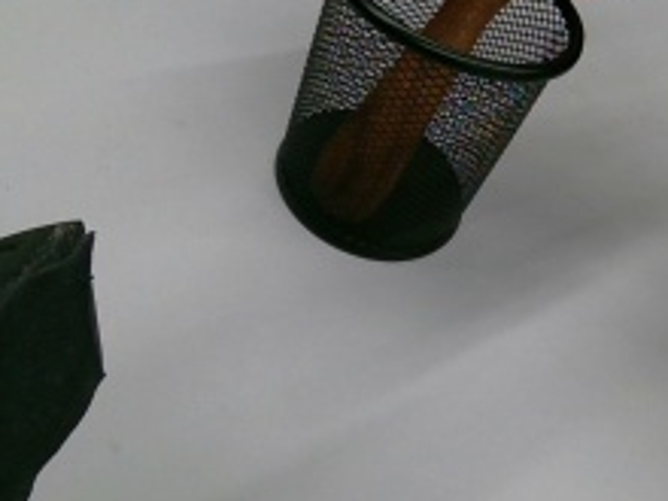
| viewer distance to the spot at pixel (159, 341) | 215mm. |
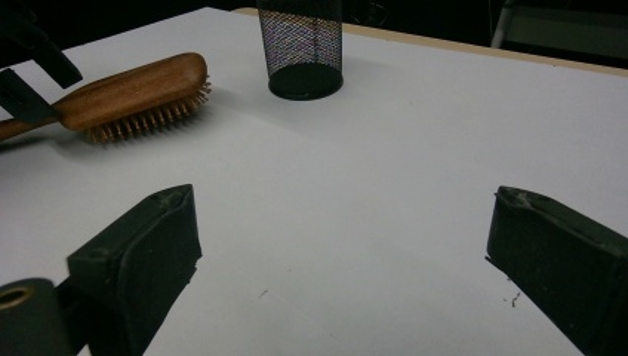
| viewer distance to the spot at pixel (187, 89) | 285mm. |
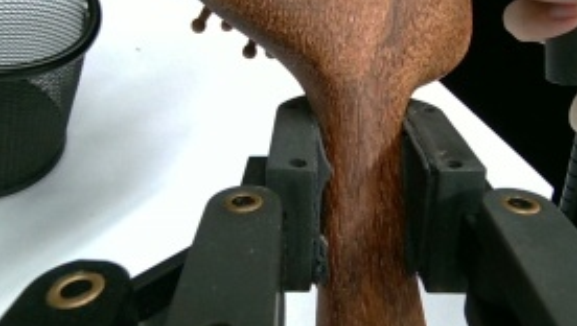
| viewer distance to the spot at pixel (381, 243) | 84mm. |
